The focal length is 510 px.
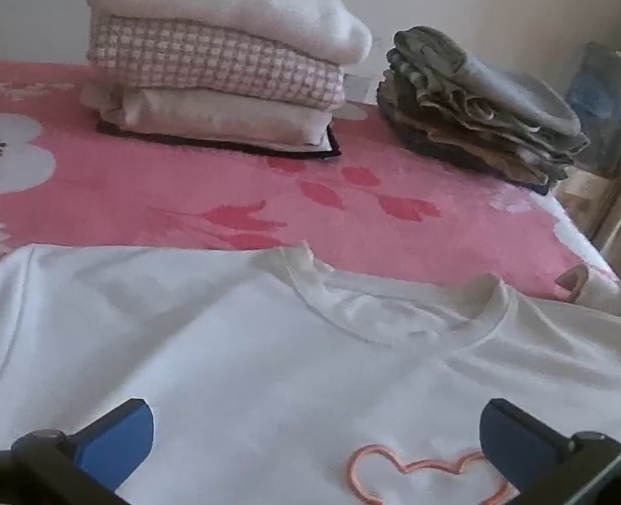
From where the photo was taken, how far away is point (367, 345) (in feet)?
1.178

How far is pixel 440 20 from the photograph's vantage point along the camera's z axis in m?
1.397

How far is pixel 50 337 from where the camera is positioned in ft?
0.938

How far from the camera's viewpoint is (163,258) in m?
0.368

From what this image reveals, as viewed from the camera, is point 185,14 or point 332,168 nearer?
point 185,14

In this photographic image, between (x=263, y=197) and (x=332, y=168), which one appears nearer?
(x=263, y=197)

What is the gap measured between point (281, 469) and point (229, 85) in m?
0.406

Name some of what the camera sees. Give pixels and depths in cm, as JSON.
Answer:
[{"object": "pink bed", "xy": [108, 173], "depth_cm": 46.7}]

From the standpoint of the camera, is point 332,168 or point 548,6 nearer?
point 332,168

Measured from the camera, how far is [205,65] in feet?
1.647

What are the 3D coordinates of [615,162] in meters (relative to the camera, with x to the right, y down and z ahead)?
(1.006, -0.315, 1.448)

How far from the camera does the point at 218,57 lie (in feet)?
1.638

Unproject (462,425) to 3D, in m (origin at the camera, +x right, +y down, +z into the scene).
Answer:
(0.102, 0.115, 0.316)

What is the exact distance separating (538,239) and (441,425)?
1.123 feet

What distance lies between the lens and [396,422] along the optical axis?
308 mm

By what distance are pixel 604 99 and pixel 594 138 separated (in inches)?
5.30

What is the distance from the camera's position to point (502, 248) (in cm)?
53.2

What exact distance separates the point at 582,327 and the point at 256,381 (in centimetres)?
30.8
